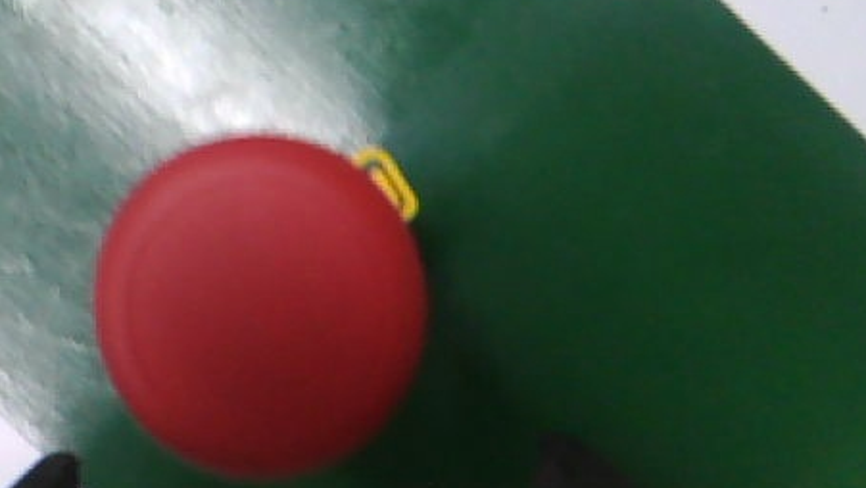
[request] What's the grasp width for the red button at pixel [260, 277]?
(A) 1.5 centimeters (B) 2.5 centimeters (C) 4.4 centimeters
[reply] C
